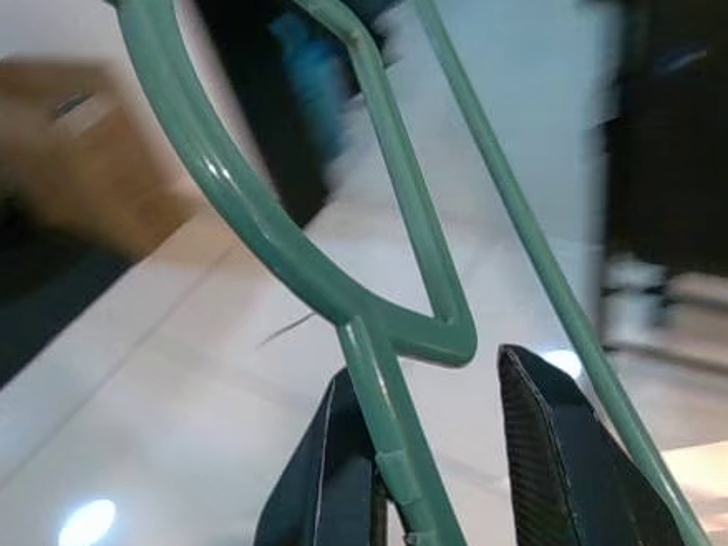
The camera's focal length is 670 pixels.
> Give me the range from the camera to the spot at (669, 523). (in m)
About 0.071 m
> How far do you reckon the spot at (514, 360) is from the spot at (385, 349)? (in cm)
About 2.3 cm
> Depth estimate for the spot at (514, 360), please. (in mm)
About 100 mm
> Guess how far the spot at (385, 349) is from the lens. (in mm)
About 88 mm
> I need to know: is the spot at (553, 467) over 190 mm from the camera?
Nope
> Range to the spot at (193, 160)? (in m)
About 0.078 m
